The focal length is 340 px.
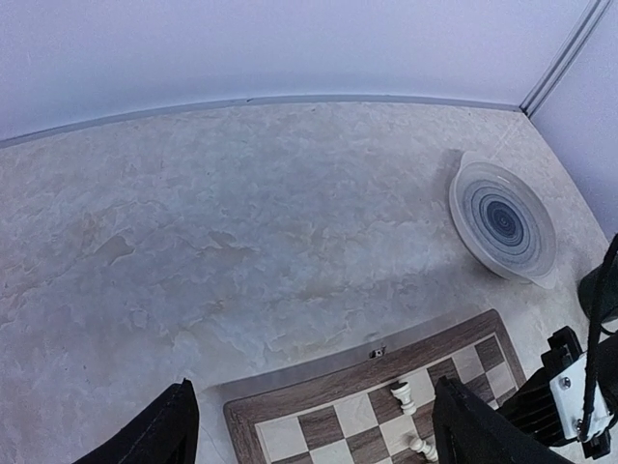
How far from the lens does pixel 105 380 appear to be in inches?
9.44

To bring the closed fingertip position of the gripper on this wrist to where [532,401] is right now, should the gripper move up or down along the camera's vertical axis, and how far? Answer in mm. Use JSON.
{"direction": "down", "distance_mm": 38}

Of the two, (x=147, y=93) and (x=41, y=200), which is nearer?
(x=41, y=200)

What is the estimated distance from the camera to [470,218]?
0.40 m

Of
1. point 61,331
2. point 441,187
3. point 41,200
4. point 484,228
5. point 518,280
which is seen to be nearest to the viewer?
point 61,331

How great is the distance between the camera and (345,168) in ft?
1.36

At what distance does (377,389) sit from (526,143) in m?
0.56

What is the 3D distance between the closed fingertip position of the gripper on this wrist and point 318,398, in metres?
0.18

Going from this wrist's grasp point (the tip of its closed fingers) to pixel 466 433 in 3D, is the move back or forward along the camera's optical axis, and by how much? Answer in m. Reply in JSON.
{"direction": "back", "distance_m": 0.025}

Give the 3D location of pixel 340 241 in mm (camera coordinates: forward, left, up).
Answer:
(359, -32, -9)

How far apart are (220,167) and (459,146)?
362 millimetres

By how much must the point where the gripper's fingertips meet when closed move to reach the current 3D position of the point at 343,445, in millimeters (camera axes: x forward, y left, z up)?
(138, -25, -117)

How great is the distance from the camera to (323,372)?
285 millimetres

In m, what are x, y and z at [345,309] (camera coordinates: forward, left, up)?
(0.320, -0.034, -0.074)

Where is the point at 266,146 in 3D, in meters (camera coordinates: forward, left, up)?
(0.408, 0.054, 0.105)

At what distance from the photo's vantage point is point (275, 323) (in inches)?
11.84

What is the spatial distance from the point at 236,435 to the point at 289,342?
0.320ft

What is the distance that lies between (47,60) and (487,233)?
605mm

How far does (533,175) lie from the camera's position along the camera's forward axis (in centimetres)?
51.0

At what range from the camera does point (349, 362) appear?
29.4 cm

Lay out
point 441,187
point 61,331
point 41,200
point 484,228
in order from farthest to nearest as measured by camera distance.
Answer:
point 441,187 > point 484,228 > point 41,200 > point 61,331

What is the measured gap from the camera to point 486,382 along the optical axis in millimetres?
279

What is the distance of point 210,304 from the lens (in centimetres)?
29.7

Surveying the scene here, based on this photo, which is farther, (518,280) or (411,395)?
(518,280)

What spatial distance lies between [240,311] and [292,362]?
65mm

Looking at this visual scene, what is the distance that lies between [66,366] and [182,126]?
310 mm

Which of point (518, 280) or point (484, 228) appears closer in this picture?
point (518, 280)
